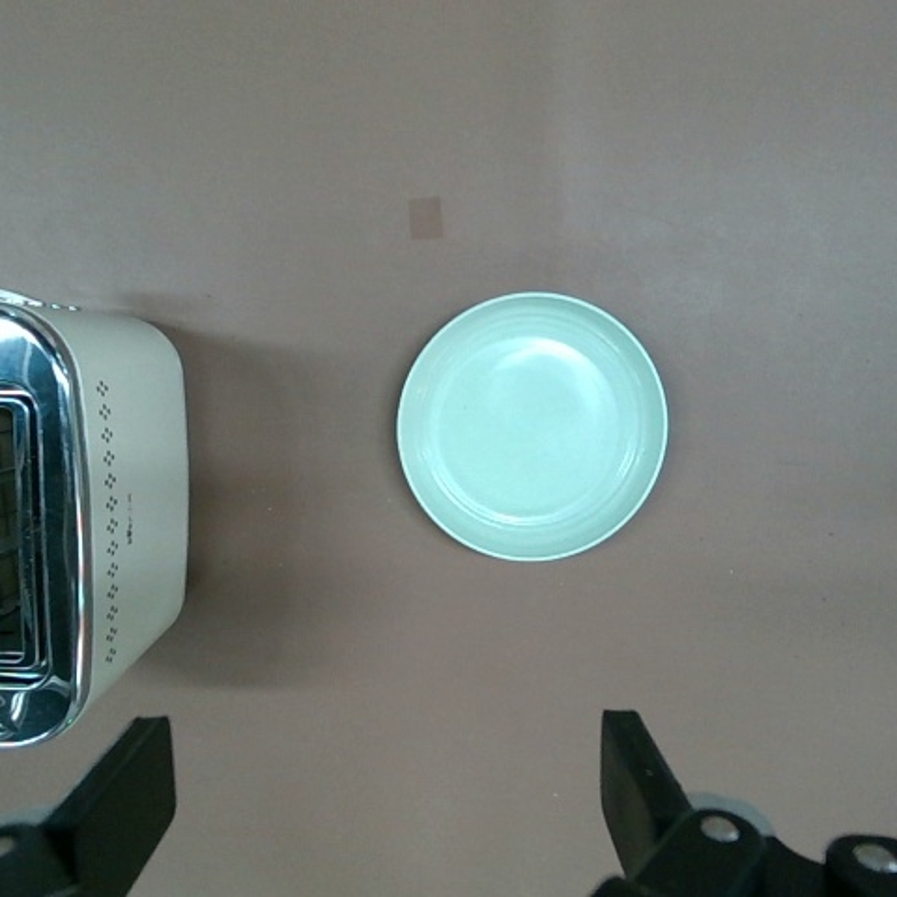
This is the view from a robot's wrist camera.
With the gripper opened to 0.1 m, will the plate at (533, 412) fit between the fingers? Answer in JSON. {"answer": false}
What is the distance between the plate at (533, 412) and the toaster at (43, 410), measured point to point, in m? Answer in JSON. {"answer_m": 0.326}
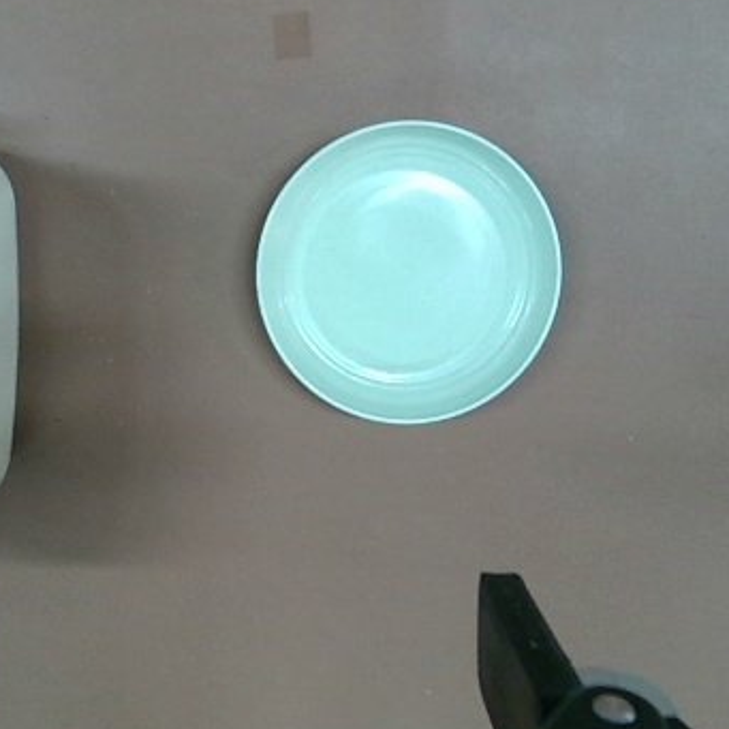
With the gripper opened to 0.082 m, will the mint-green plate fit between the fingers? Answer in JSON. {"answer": false}
